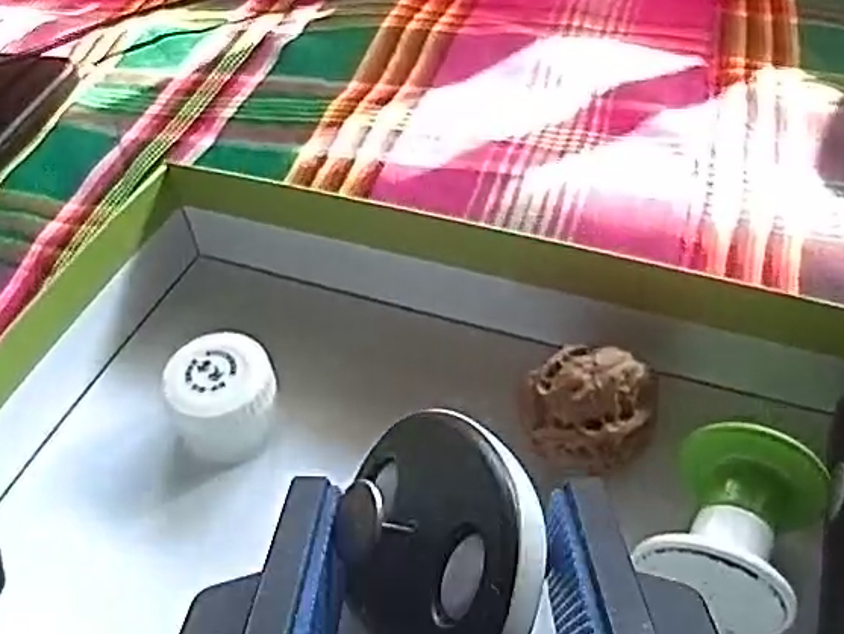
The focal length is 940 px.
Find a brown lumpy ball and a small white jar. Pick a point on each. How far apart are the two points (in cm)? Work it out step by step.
Brown lumpy ball: pixel (590, 401), depth ≈ 18.9 cm
Small white jar: pixel (220, 389), depth ≈ 20.9 cm
Gap across the image ≈ 8.1 cm
Depth gap = 20.9 - 18.9 = 2.0 cm
Total distance = √(gap across the image² + depth gap²) = √(8.1² + 2.0²) = 8.3 cm
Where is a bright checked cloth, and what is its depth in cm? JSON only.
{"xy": [594, 44], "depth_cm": 32.6}
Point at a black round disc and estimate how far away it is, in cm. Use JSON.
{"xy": [443, 590], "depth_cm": 10.3}
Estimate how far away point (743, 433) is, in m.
0.170
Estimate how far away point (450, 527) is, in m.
0.103
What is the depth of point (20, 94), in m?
0.338
